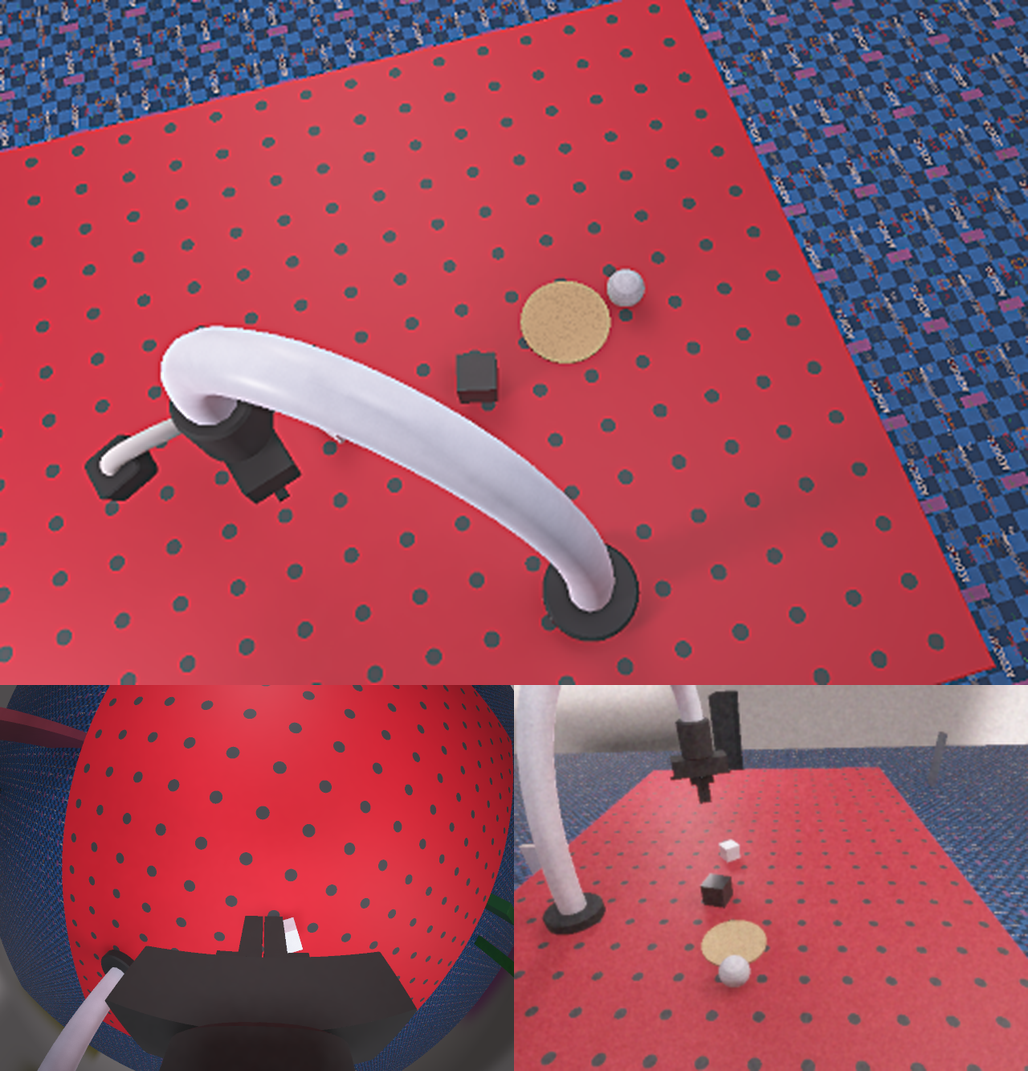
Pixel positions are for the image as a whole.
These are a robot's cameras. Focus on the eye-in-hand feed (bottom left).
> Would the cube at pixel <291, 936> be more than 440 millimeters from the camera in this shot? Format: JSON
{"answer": false}
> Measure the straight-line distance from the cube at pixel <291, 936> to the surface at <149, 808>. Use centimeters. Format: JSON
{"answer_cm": 23.1}
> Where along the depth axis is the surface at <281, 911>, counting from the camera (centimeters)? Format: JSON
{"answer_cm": 25.0}
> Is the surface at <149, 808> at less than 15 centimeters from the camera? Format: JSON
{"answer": false}
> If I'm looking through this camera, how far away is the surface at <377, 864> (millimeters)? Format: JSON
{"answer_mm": 229}
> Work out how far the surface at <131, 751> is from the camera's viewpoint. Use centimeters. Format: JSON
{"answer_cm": 19.4}
